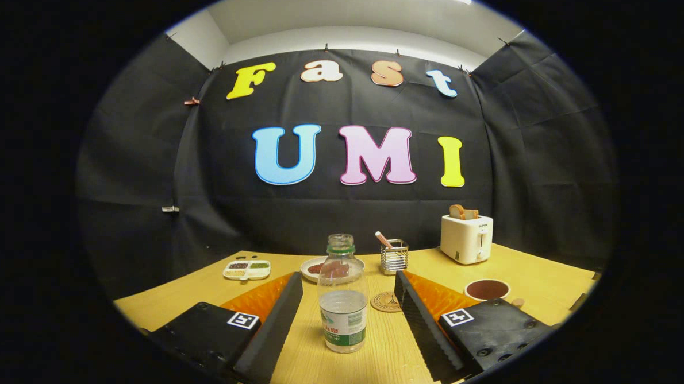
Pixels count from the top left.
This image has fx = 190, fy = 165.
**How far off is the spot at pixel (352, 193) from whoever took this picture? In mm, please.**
roughly 777 mm

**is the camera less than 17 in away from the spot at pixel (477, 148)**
no

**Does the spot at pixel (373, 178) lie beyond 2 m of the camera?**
no

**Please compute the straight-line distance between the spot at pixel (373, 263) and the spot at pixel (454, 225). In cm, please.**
roughly 31.1 cm

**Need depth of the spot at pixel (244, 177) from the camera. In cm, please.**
roughly 76.7 cm

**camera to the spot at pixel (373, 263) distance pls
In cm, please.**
roughly 59.4 cm

